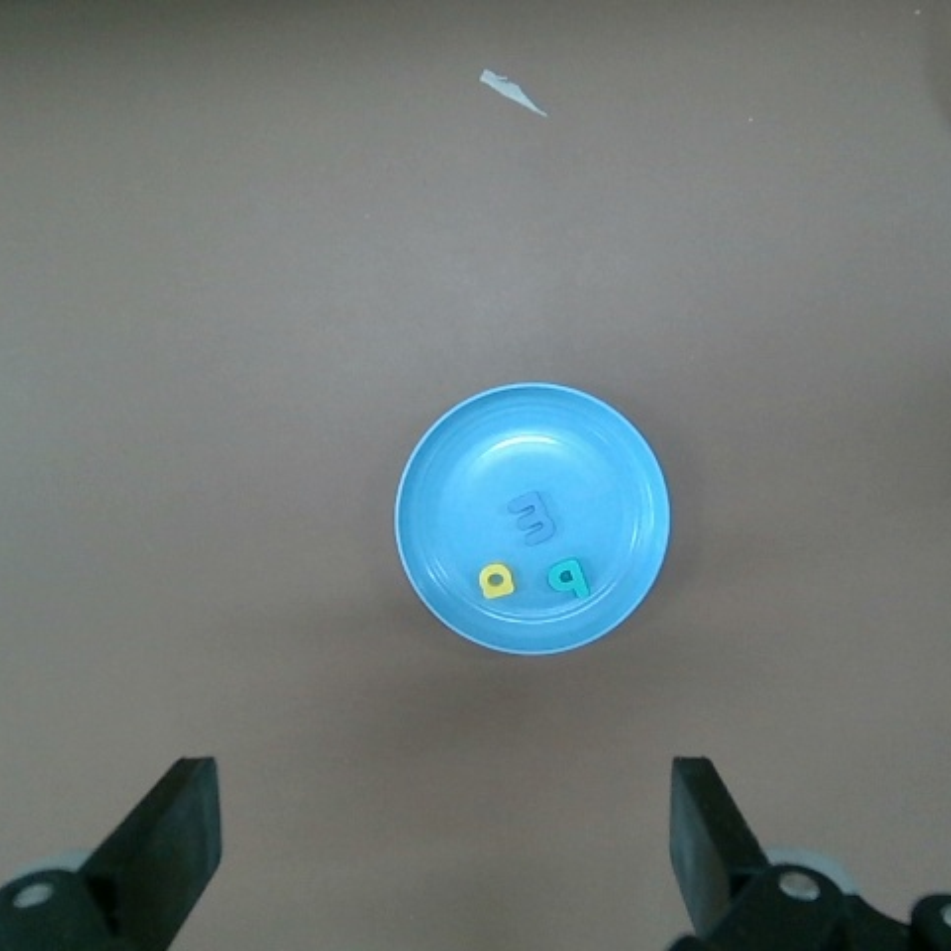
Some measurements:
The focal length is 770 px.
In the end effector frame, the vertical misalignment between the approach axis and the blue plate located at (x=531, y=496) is 17 millimetres up.
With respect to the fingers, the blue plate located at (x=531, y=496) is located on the right.
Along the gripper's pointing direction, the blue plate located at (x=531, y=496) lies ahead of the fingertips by 409 millimetres.
